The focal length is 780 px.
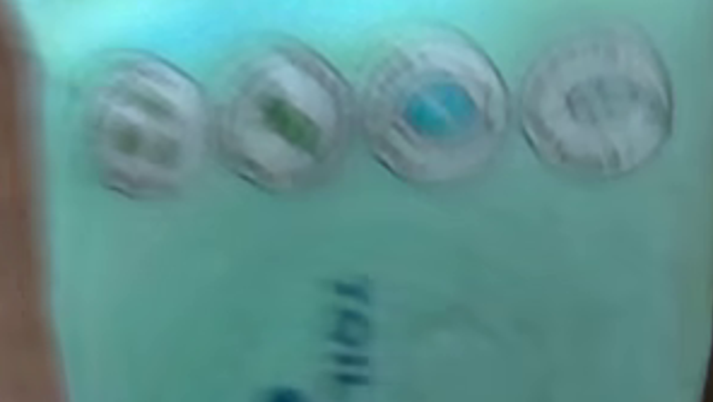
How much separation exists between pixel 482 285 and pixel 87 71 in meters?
0.044

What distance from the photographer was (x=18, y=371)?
0.105m

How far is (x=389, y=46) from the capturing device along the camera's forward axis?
2.98 inches

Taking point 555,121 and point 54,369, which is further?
point 54,369

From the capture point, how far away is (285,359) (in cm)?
7.4

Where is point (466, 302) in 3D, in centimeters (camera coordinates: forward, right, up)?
(7.3, 1.1, -1.0)

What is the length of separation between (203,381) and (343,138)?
0.088ft

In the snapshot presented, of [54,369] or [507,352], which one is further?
[54,369]

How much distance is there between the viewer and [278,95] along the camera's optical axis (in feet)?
0.251

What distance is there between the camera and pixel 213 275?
7.6 centimetres

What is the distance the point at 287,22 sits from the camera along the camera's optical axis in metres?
0.077

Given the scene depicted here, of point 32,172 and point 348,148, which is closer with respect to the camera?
point 348,148

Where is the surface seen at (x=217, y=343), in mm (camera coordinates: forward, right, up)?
(76, -13, -14)

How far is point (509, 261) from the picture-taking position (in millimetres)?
74

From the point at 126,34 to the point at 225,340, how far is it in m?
0.031

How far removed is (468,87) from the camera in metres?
0.075

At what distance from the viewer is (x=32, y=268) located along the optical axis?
104 millimetres

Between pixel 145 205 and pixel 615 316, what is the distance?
0.153ft

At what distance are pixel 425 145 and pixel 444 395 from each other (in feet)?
0.078

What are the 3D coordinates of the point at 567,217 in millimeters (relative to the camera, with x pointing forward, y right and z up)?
(74, 20, -2)
